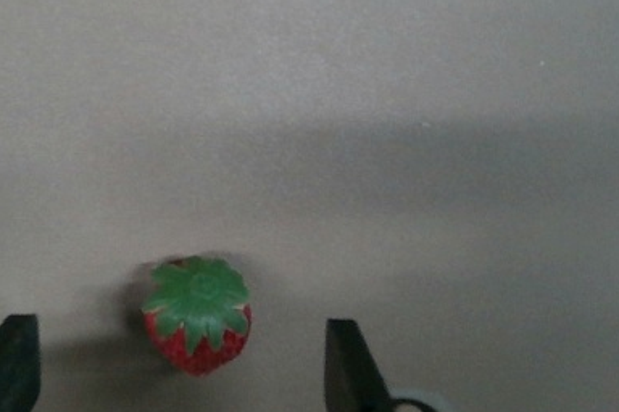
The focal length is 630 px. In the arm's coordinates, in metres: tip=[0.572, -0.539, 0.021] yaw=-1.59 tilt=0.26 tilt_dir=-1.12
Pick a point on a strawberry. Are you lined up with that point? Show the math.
Strawberry: at (195, 311)
Going straight down, the gripper lands at: (177, 355)
Error right in the image ≈ 0.006 m
Error up in the image ≈ 0.012 m
Image right, in the arm's axes = (cos(yaw), sin(yaw)) = (cos(-1.59), sin(-1.59)) = (-0.019, -1.000)
Image up, in the arm's axes = (-sin(yaw), cos(yaw)) = (1.000, -0.019)
Move = error right × image right + error up × image up = 0.006 × (-0.019, -1.000) + 0.012 × (1.000, -0.019) = (0.012, -0.006) m
Goal = tip + move = (0.572, -0.539) + (0.012, -0.006) = (0.584, -0.545) m
Length of the move = √(0.012² + (-0.006)²) = 0.013 m
Lined up (within 0.02 m)? 0.013 < 0.02, so yes
